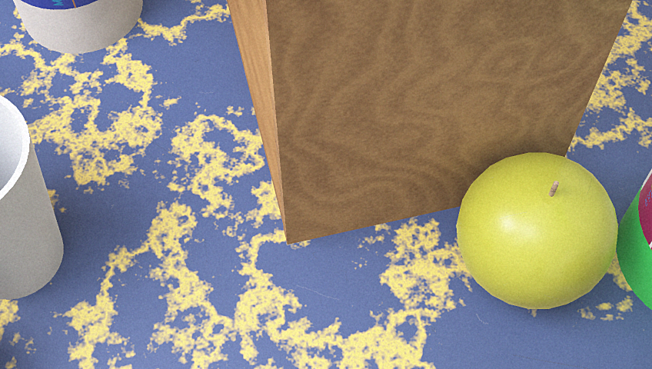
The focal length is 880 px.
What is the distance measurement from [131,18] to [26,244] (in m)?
0.186

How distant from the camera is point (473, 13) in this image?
347mm

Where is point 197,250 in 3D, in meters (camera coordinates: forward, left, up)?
(0.475, 0.069, -0.036)

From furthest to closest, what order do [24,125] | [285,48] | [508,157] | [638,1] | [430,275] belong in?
[638,1]
[430,275]
[508,157]
[24,125]
[285,48]

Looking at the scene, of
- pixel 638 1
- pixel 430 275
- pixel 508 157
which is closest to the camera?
pixel 508 157

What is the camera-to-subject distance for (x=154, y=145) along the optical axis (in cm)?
51.0

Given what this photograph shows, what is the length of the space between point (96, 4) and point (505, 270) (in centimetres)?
28.2

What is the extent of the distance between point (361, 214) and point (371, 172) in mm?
42

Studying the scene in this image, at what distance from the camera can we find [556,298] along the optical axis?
0.417m

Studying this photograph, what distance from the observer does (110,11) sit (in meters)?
0.527

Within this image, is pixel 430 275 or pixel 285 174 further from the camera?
pixel 430 275

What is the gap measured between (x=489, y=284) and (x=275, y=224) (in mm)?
124

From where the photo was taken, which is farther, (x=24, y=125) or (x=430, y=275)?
(x=430, y=275)

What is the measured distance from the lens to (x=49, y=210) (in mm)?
436

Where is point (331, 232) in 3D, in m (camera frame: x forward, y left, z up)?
(0.478, -0.003, -0.026)

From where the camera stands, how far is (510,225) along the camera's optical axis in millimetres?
408

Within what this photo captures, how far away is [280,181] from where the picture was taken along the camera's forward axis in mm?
430

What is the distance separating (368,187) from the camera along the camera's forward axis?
0.446 meters

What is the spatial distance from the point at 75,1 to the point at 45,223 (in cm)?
14.5

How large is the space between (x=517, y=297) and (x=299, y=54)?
0.544ft

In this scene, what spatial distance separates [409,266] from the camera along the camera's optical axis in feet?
1.544

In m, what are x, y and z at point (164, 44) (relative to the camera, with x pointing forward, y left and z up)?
(0.548, 0.100, 0.087)

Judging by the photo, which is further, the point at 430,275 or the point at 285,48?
the point at 430,275
